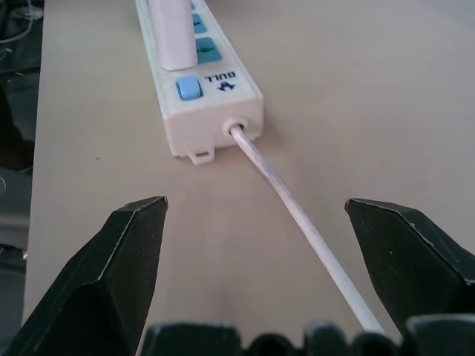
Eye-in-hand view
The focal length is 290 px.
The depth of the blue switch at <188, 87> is 17 centimeters.
